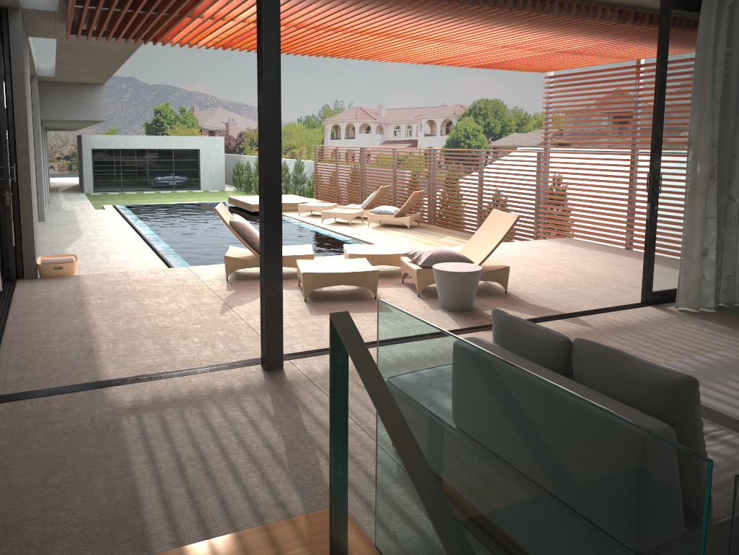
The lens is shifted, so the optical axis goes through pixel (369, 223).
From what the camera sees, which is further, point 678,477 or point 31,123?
point 31,123

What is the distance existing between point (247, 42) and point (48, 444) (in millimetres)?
5747

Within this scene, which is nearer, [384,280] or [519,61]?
[384,280]

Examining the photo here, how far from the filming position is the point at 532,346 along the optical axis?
7.83ft

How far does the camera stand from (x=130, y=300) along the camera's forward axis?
6302mm

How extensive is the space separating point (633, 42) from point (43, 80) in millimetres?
13530

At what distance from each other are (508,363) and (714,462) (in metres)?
1.20

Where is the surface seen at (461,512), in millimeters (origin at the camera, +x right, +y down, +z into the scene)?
(275, 861, 1908)

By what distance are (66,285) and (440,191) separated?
8.84 meters

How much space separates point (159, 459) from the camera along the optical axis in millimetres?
3120

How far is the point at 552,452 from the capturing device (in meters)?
1.54

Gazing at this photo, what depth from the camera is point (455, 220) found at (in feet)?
45.4

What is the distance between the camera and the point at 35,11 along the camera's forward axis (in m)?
7.05

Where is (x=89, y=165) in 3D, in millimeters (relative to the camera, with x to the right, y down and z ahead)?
(-13447, -2815, 30587)

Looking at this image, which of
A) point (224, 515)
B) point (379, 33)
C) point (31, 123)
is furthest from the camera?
point (31, 123)

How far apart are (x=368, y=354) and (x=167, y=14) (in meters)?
5.38

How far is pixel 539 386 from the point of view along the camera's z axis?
1.57 meters

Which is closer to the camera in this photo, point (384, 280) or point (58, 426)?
point (58, 426)

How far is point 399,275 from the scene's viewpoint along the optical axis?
7.58 meters

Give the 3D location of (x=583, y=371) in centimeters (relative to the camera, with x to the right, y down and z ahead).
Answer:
(73, 50, 218)

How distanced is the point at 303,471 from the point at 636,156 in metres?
8.03

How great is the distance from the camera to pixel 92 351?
4.77 metres

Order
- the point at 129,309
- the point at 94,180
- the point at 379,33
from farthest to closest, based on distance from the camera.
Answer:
the point at 94,180 → the point at 379,33 → the point at 129,309
